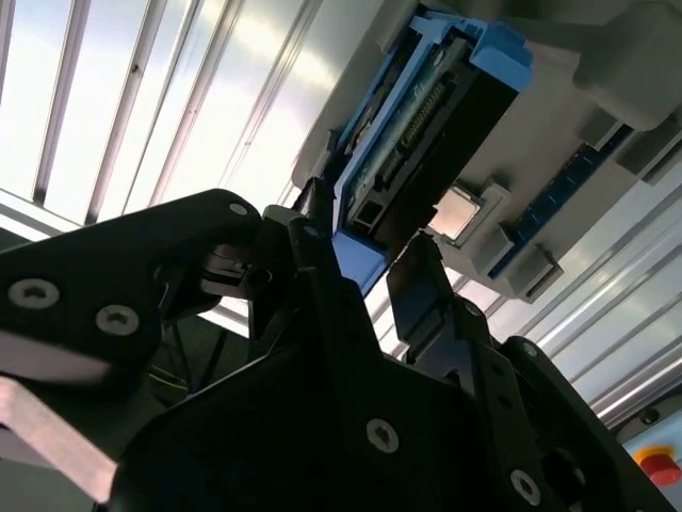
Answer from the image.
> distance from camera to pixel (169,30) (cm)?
25.8 centimetres
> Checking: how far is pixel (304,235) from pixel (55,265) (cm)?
5.6 centimetres
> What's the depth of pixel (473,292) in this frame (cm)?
35.1 centimetres
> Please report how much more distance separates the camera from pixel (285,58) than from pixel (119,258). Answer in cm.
18.6 centimetres
